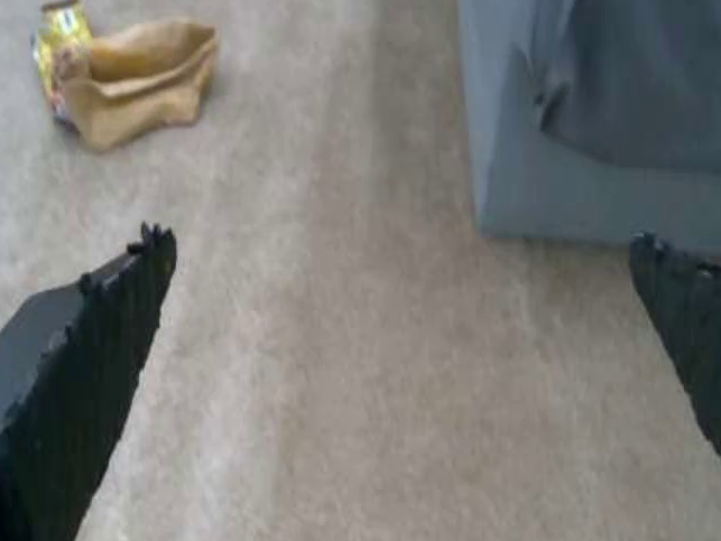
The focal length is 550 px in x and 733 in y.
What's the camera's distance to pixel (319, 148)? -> 25.0 inches
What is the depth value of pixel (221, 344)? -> 19.5 inches
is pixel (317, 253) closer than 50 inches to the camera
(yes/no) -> yes
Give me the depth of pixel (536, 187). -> 20.1 inches
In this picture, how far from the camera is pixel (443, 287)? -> 20.9 inches
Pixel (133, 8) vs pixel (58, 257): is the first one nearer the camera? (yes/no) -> no
